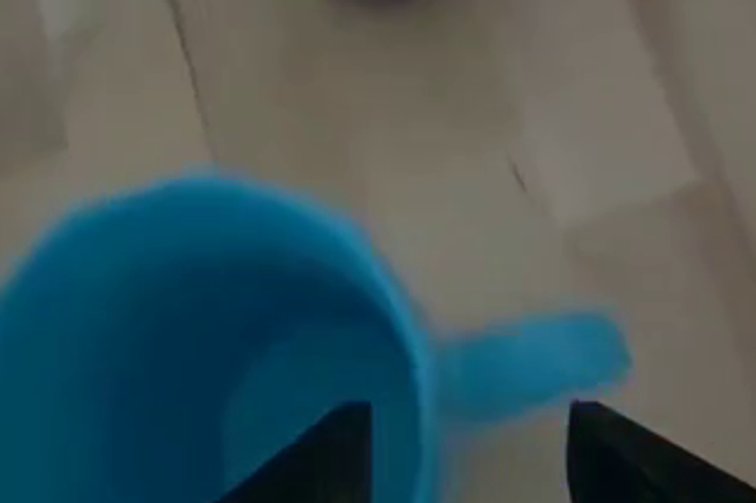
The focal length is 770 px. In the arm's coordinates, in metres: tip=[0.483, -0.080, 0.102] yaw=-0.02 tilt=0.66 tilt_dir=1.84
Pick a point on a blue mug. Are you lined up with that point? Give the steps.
Blue mug: at (201, 315)
Going straight down, the gripper lands at: (537, 483)
Offset right in the image ≈ -0.075 m
Offset up in the image ≈ 0.038 m
Image right, in the arm's axes = (cos(yaw), sin(yaw)) = (cos(-0.02), sin(-0.02)) = (1.000, -0.020)
Image up, in the arm's axes = (-sin(yaw), cos(yaw)) = (0.020, 1.000)
Move = offset right × image right + offset up × image up = -0.075 × (1.000, -0.020) + 0.038 × (0.020, 1.000) = (-0.074, 0.040) m
New position = tip + move = (0.483, -0.080) + (-0.074, 0.040) = (0.409, -0.040) m
Length of the move = √((-0.074)² + 0.040²) = 0.084 m
Lined up (within 0.02 m)? 0.084 ≥ 0.02, so no
